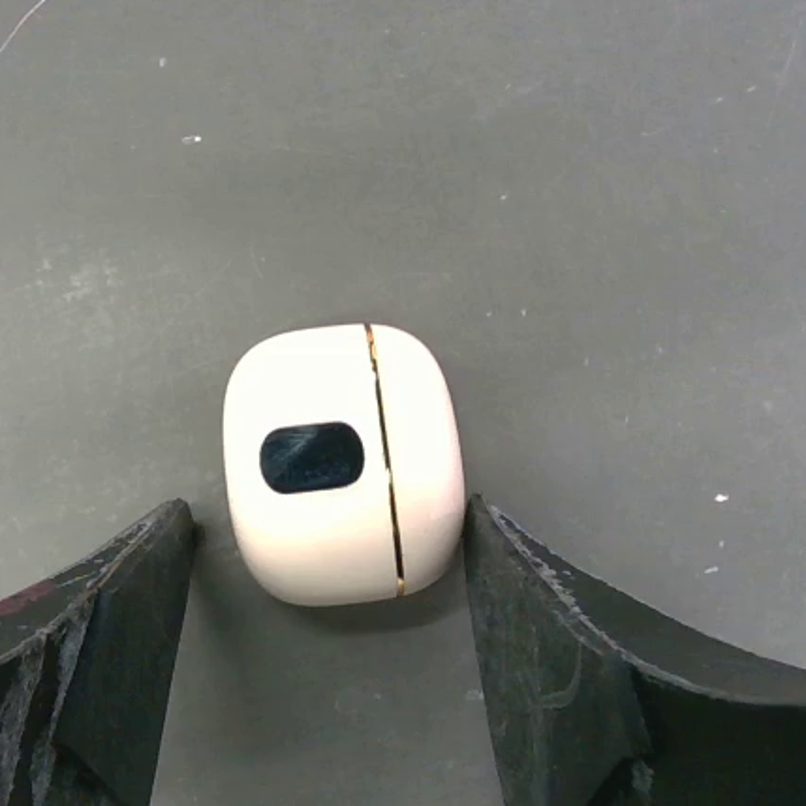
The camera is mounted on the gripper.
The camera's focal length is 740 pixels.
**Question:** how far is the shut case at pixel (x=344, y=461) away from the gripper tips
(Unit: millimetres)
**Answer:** 24

